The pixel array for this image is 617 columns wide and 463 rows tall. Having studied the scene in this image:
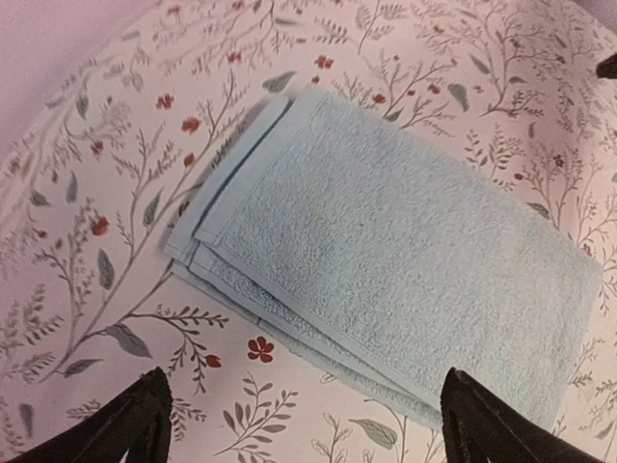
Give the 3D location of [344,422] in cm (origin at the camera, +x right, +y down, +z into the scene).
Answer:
(2.4, 12.0, 17.8)

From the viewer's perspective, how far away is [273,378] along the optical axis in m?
0.186

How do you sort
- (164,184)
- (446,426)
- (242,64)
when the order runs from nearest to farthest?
(446,426), (164,184), (242,64)

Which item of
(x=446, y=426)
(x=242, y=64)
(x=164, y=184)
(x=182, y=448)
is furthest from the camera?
(x=242, y=64)

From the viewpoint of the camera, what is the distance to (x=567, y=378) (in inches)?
7.10

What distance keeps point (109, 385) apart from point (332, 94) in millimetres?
275

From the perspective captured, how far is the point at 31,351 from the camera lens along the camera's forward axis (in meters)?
0.182

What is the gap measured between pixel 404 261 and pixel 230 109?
0.175m

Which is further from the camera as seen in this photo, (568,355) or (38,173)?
(38,173)

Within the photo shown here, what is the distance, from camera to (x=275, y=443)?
173 mm

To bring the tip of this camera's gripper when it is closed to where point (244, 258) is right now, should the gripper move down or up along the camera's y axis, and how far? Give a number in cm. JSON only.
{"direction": "up", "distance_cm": 3.1}

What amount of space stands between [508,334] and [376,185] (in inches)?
5.55

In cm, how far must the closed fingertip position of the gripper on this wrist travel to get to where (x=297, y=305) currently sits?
10.6

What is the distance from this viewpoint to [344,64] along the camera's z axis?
0.868 feet

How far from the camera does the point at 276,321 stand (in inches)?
7.77

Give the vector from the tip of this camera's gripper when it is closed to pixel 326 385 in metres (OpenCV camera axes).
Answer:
(0.012, 0.045, 0.092)

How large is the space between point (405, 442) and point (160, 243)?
0.689 feet

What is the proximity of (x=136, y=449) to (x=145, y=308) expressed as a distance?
0.448 feet

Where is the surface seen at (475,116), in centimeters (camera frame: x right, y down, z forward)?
(14.8, -9.7, 25.0)

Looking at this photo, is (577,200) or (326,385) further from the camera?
(577,200)

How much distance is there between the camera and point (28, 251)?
20.7cm

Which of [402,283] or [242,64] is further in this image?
[242,64]

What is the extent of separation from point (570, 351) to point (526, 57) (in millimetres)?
311

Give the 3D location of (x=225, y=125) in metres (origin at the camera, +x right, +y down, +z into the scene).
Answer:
(-0.062, -0.078, 0.242)

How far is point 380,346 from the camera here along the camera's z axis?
0.190 metres

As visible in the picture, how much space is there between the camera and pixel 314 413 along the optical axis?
0.179 metres

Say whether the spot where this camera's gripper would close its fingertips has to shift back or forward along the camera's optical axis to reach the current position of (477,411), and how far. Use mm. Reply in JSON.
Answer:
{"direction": "back", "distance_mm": 24}
